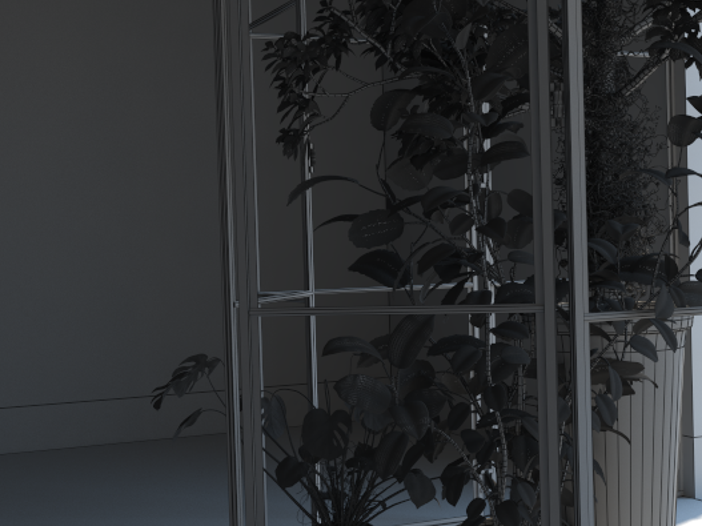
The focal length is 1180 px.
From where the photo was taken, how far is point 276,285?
880 cm

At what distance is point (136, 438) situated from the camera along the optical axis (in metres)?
8.37

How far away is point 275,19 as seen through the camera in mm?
8798

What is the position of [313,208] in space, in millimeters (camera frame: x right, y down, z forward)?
(-282, -411, 8924)

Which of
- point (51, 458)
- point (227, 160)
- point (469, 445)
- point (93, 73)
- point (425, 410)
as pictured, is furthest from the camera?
point (93, 73)

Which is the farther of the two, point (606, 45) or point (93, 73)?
point (93, 73)

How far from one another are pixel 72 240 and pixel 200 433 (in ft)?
5.46

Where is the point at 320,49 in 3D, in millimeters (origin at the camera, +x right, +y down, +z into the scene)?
(-97, -677, 3766)

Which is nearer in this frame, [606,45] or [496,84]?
[496,84]

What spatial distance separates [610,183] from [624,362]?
3.17 ft

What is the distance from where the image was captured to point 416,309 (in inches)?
117

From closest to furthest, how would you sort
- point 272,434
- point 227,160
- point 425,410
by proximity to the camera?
1. point 425,410
2. point 227,160
3. point 272,434

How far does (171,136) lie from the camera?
8.48 m

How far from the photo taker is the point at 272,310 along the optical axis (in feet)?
10.1

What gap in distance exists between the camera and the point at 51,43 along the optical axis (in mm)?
8141

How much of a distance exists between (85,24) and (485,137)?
496 cm

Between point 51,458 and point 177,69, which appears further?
point 177,69

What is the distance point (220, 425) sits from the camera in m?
8.62

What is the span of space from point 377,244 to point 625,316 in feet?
3.96

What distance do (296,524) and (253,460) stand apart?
2.68m

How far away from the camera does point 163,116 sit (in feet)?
27.7

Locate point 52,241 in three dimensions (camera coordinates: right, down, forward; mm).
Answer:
(-2052, -146, 8142)

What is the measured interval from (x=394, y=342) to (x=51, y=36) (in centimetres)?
582
